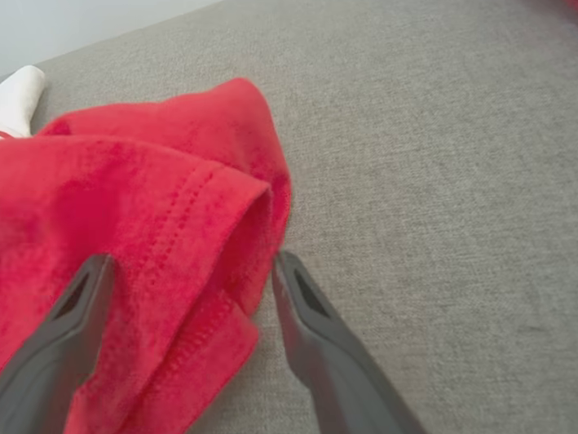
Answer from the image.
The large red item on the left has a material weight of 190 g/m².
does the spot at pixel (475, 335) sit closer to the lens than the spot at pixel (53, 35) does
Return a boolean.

true

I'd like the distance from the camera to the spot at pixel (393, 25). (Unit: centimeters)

roughly 22.5 cm

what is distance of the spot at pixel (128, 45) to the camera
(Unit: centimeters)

roughly 29.1 cm

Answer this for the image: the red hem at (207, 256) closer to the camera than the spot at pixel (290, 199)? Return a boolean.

true

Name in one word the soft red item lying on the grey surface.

Cloth

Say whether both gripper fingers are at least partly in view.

Yes, both are partly visible.

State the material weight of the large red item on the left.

190 g/m²

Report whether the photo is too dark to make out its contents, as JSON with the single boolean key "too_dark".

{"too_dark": false}

